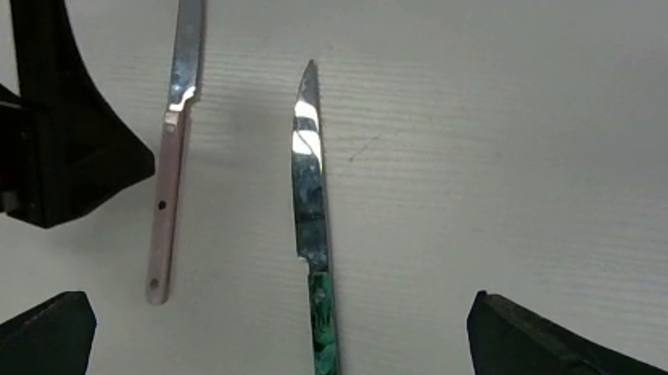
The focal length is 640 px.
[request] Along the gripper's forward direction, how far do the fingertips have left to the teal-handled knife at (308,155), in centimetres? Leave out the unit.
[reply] 17.3
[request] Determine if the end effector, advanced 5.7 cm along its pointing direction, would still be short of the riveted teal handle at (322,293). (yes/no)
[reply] yes
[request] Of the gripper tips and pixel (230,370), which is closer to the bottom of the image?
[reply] pixel (230,370)
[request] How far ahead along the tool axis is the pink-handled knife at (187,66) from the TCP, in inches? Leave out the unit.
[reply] 9.4
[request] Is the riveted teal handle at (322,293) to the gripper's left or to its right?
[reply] right
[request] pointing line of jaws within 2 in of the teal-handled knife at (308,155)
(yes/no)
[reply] no
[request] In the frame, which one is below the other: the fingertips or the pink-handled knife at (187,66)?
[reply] the fingertips
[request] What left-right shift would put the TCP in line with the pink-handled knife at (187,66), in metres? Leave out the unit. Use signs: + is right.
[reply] -0.055
